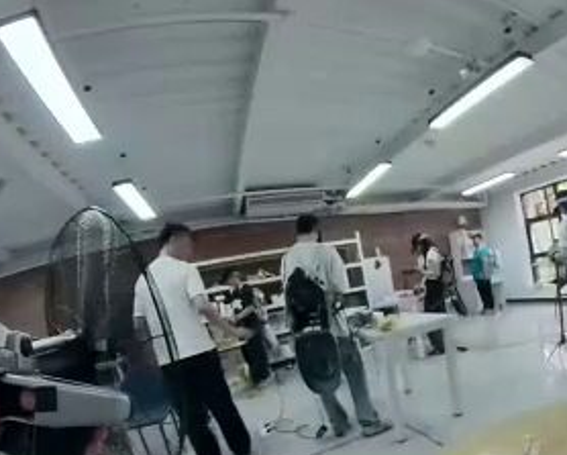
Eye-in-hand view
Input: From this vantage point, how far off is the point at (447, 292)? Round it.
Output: 136 inches
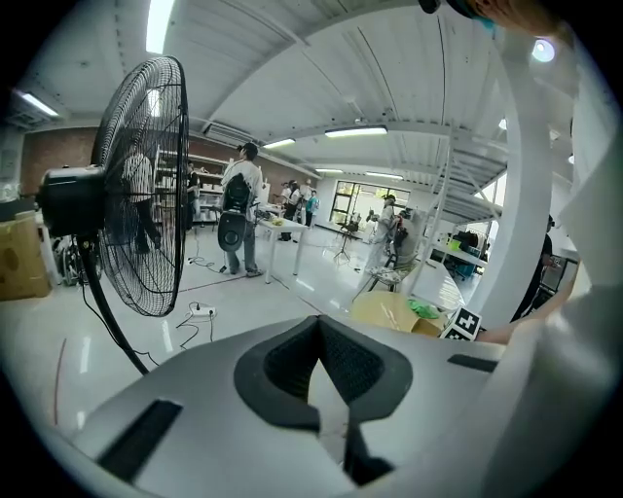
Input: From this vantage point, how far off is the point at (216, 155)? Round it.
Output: 134 inches
